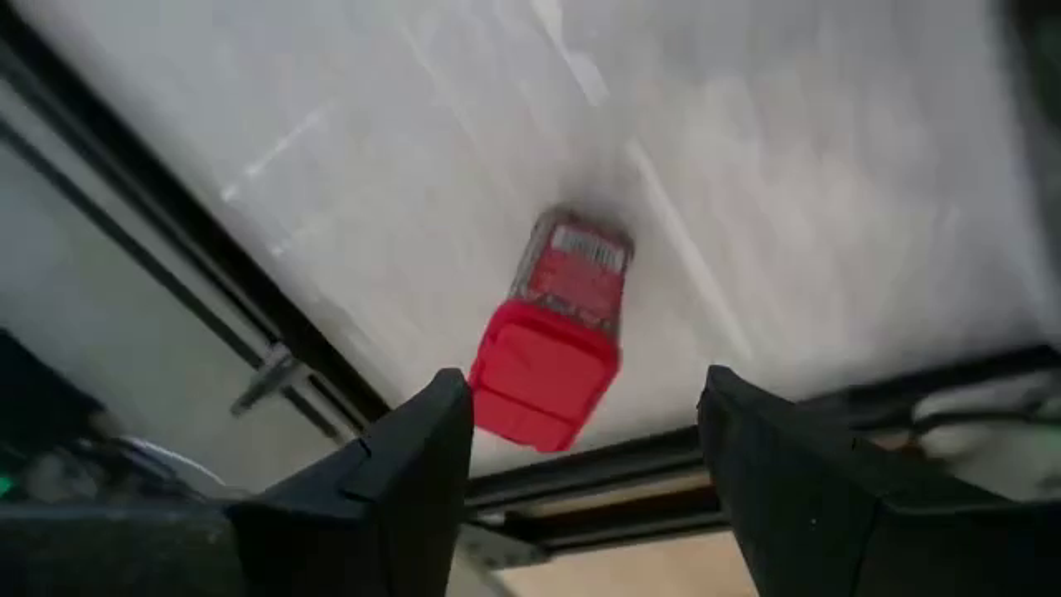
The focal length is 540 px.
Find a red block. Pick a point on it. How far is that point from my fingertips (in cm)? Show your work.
Where the fingertips would meet: pixel (585, 397), depth ≈ 11.0 cm
Red block: pixel (556, 332), depth ≈ 16.6 cm
Ahead = object depth − fingertip depth = 16.6 − 11.0 = 5.6 cm
Right of the fingertips ≈ -0.4 cm
Down from the fingertips ≈ -1.0 cm
Straight-line distance = √(ahead² + right² + down²) = √(5.6² + (-0.4)² + (-1.0)²) = 5.7 cm
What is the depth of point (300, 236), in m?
0.277
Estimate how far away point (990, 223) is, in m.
0.202
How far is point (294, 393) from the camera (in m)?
0.328
